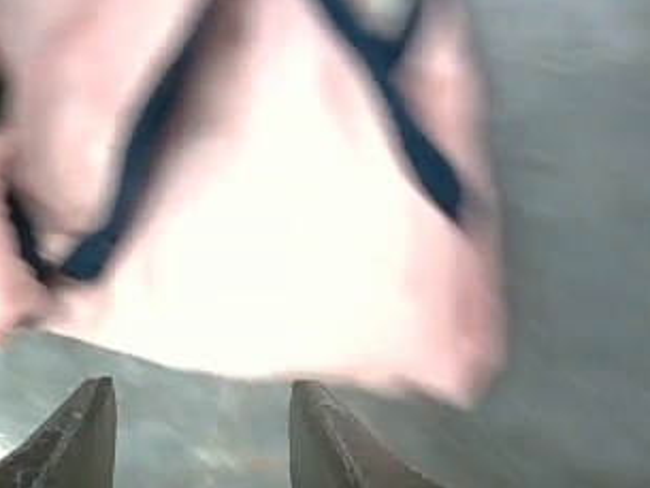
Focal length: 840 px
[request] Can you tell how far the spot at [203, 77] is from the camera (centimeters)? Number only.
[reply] 18.8
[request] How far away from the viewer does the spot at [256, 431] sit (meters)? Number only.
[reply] 0.204
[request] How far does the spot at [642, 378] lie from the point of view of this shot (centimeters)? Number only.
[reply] 17.5
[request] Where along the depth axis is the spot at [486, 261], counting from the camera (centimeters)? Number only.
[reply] 18.0
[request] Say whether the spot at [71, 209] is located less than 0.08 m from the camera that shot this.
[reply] no
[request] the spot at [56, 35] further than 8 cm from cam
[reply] yes
